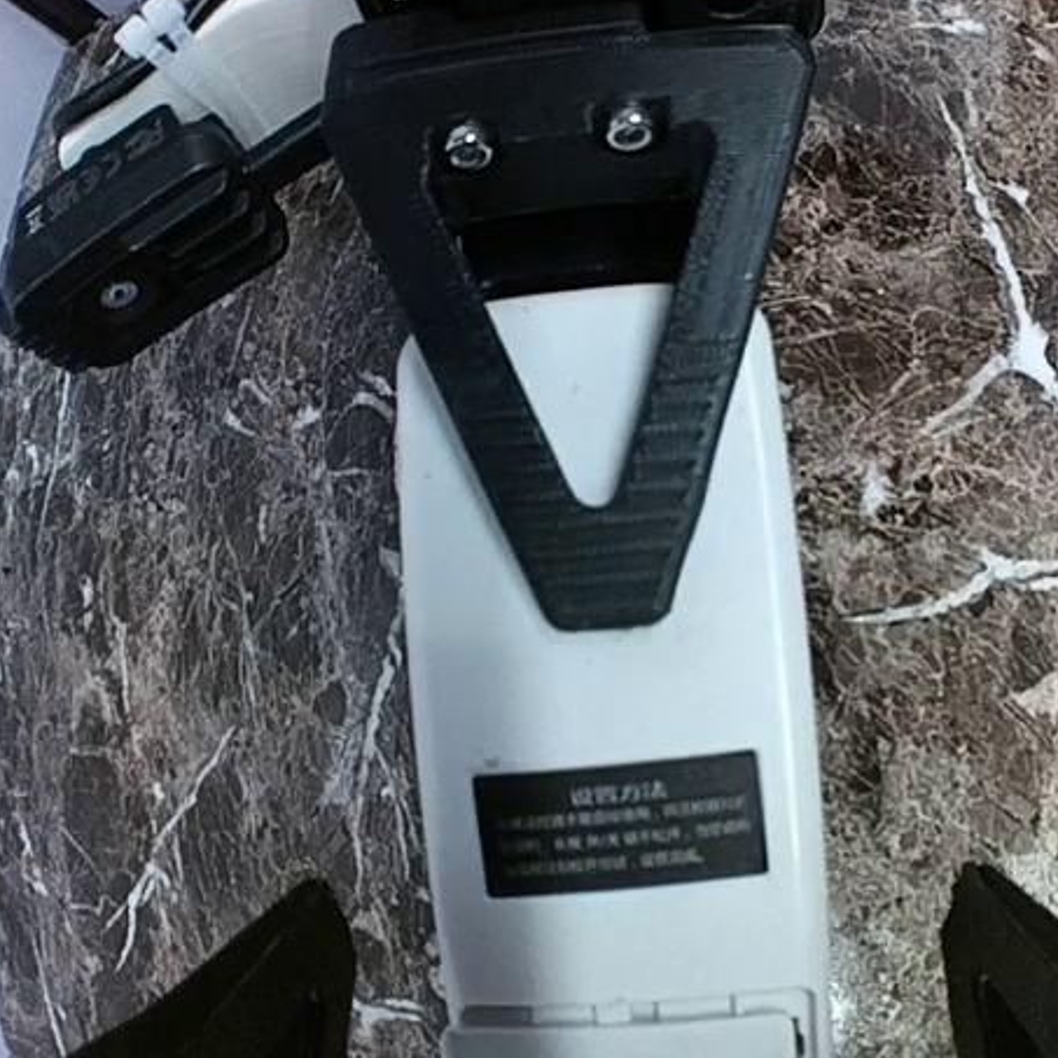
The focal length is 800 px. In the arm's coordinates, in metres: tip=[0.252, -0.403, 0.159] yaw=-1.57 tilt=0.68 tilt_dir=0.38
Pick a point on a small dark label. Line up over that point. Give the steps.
Small dark label: pixel (655, 823)
Where the gripper would land: (651, 925)
Error right in the picture ≈ 0.001 m
Error up in the picture ≈ 0.014 m
Picture right, in the arm's axes = (cos(yaw), sin(yaw)) = (cos(-1.57), sin(-1.57)) = (0.001, -1.000)
Picture up, in the arm's axes = (-sin(yaw), cos(yaw)) = (1.000, 0.001)
Move = error right × picture right + error up × picture up = 0.001 × (0.001, -1.000) + 0.014 × (1.000, 0.001) = (0.014, -0.001) m
Target = tip + move = (0.252, -0.403) + (0.014, -0.001) = (0.266, -0.404) m
Distance to move = √(0.014² + (-0.001)²) = 0.014 m
Lined up before moving (within 0.02 m)? 0.014 < 0.02, so yes
